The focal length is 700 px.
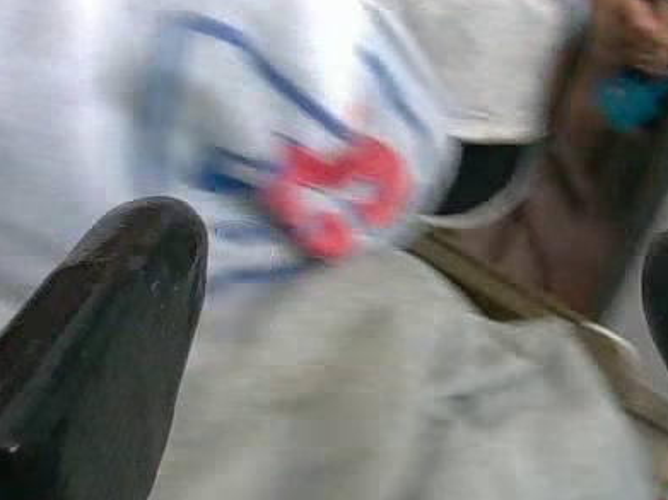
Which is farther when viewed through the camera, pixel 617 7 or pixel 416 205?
pixel 617 7

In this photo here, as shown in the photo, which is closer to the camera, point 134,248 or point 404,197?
point 134,248

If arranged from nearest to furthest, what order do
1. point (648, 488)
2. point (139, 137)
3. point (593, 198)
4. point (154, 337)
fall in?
point (154, 337) < point (139, 137) < point (648, 488) < point (593, 198)

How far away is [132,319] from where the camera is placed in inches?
3.01

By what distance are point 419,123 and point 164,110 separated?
14.2cm

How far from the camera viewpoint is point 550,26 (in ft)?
2.40

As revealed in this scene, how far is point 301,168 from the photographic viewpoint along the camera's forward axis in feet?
0.93

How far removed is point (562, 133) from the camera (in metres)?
0.90

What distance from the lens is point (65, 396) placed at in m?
0.07

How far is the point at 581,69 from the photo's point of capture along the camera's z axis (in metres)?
0.78

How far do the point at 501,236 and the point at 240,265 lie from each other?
730 mm

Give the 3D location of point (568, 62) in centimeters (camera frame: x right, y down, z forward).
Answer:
(27.0, -21.7, 77.4)

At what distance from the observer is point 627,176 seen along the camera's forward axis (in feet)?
2.46

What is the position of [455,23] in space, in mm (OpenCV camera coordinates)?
(122, -230, 684)

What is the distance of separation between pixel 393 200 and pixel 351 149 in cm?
4.4

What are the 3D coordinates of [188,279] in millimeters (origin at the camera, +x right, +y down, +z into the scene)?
(-19, 4, 96)

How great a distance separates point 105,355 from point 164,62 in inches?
7.52

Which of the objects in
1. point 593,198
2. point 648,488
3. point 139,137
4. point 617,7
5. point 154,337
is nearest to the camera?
point 154,337

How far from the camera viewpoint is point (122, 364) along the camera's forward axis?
0.07m

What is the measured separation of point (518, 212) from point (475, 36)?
364 mm

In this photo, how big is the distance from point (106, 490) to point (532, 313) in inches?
13.18

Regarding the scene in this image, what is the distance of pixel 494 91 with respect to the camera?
74.5 centimetres

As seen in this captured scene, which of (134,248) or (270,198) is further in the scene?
(270,198)
